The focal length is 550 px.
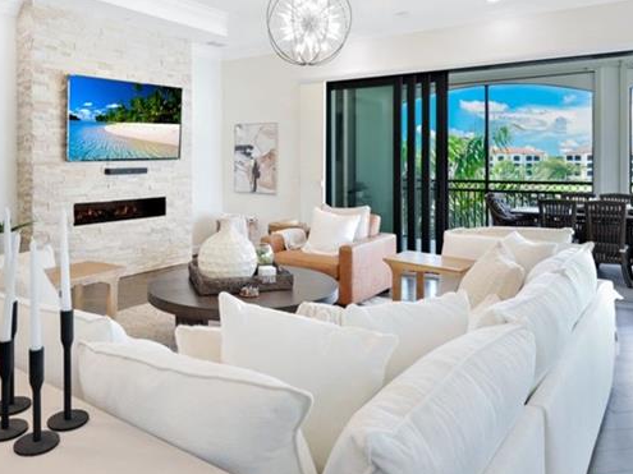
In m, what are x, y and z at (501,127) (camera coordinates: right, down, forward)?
(3.06, -1.89, 9.38)

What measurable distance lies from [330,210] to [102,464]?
15.3 feet

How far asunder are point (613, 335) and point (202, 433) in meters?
2.85

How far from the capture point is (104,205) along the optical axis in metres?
5.79

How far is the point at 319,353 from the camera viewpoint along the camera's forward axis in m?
1.39

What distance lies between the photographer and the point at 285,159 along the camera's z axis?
7.27 m

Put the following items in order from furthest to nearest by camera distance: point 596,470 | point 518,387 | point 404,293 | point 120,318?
point 404,293
point 120,318
point 596,470
point 518,387

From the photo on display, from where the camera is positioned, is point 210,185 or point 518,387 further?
point 210,185

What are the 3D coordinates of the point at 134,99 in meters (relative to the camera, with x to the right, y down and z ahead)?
(-2.03, -1.55, 5.86)

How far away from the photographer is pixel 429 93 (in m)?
6.39

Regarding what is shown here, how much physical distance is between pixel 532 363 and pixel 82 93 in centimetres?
500

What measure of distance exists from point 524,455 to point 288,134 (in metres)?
6.14

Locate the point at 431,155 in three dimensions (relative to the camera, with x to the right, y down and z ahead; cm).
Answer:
(131, -98, 650)

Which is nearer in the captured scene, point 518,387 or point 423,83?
point 518,387

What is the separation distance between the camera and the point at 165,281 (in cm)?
389

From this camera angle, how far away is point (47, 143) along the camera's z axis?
513 cm

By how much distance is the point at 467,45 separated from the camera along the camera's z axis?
5.86 m

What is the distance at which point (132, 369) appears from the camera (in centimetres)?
119

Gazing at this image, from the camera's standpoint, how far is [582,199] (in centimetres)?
590

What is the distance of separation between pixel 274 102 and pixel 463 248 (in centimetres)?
388

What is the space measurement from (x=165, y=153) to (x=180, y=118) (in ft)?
1.61

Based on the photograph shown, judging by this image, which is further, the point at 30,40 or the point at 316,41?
the point at 30,40

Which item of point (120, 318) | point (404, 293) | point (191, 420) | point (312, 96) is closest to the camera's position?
point (191, 420)
